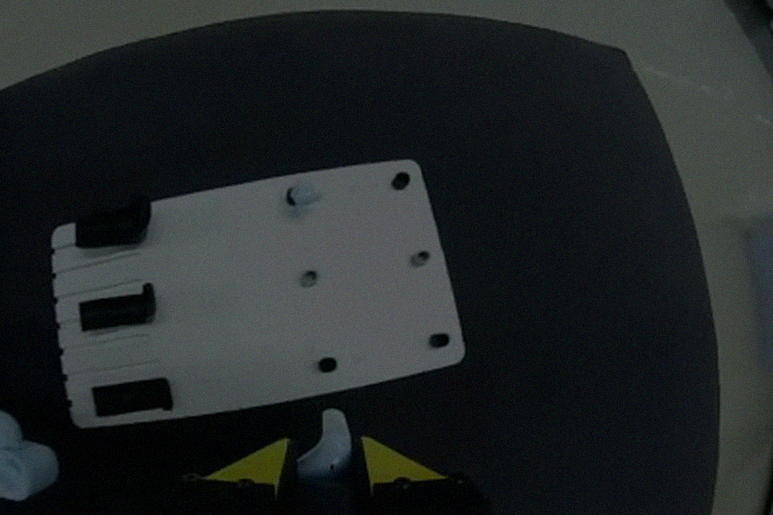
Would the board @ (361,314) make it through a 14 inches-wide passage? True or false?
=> true
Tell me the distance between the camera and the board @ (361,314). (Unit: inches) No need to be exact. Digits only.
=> 11
